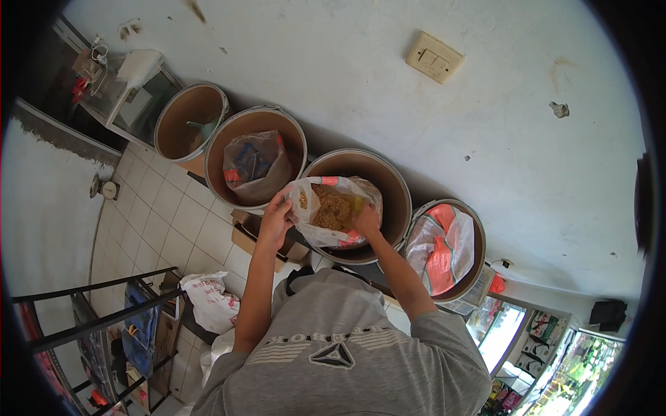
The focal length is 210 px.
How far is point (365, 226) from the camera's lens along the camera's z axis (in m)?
0.608

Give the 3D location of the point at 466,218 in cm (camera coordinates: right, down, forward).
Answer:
(48.3, 3.8, 62.6)

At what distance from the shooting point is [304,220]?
0.517 metres

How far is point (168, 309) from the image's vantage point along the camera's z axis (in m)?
1.157

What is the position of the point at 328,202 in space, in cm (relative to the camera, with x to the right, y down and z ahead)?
(0.4, -2.0, 83.8)

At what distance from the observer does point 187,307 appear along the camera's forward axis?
1178mm

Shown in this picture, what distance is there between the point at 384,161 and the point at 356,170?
0.136m

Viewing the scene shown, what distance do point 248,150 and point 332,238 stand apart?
575 mm

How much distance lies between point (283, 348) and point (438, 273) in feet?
1.881

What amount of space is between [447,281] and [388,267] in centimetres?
29.2

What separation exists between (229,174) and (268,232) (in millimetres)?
459

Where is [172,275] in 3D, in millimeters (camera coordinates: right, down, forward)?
(-1195, 523, 1271)

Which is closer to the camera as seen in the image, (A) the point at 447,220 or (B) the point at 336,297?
(B) the point at 336,297

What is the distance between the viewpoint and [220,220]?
1440mm

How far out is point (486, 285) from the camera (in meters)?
0.935

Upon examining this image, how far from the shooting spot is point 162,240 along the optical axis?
4.601 feet

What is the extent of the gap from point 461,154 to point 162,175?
2.093 m

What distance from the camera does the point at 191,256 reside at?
1.382 m

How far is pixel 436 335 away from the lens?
10.37 inches
